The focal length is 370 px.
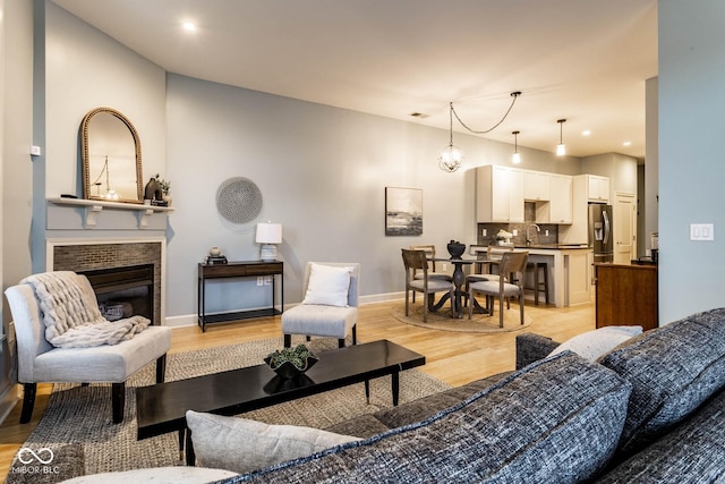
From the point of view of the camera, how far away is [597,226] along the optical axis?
23.7 ft

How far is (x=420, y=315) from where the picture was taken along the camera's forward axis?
4859 millimetres

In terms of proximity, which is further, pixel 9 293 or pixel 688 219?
pixel 688 219

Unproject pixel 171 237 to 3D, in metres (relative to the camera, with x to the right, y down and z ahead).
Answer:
(-2.19, -0.05, 4.25)

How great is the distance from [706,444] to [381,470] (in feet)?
1.95

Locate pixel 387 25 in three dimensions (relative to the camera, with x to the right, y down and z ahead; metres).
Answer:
(0.22, -1.88, 3.22)

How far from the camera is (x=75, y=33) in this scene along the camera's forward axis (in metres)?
3.18

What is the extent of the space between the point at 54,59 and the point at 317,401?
343 centimetres

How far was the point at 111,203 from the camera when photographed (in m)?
3.39

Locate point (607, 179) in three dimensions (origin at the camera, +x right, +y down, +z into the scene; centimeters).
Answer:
(509, -129, 767)

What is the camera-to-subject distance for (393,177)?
592cm

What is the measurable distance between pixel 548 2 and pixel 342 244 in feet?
12.0

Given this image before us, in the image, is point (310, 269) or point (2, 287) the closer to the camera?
point (2, 287)

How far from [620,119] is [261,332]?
19.8 feet

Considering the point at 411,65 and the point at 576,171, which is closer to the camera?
the point at 411,65

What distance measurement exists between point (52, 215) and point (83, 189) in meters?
0.38

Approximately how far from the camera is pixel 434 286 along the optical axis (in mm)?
4703

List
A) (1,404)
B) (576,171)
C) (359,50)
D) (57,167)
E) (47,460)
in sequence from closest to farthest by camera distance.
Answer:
(47,460) < (1,404) < (57,167) < (359,50) < (576,171)

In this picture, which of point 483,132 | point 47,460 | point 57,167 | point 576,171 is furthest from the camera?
point 576,171

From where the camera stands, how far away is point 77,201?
9.99 feet

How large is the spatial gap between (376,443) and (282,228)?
15.0ft

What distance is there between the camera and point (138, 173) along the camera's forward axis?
3.75 m

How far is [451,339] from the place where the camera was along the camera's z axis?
382 cm
